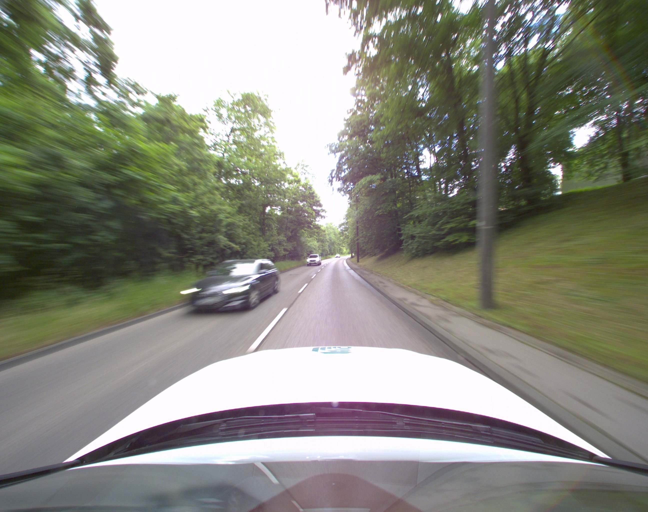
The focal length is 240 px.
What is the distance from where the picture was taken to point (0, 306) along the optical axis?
18.2 ft

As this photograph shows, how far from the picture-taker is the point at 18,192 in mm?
5113

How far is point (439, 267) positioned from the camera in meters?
11.3

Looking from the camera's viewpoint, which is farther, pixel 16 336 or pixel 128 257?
pixel 128 257

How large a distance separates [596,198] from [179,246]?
57.4 feet

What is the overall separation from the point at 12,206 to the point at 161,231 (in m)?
4.78

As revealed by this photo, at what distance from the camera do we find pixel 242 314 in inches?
254

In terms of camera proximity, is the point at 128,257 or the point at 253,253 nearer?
the point at 128,257

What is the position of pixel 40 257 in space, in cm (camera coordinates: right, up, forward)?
(-745, -7, 627)

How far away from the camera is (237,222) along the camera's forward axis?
15068 millimetres

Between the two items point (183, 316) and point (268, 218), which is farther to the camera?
point (268, 218)

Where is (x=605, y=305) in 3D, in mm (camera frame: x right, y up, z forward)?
(4591, -838, 4015)

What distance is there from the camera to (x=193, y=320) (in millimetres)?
5940

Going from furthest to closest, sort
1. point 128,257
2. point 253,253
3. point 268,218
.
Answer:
point 268,218
point 253,253
point 128,257

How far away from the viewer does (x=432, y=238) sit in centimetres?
1492

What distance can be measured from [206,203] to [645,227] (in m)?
14.2

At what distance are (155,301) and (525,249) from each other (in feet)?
37.5

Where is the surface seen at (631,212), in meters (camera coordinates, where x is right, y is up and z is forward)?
(8.50, 1.15, 6.80)

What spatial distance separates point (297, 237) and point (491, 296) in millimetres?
38789

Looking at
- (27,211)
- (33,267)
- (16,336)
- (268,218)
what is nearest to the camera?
(16,336)

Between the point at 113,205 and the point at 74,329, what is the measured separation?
3.83 metres

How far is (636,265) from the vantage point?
458 cm

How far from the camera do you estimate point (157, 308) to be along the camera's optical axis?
6.76 meters
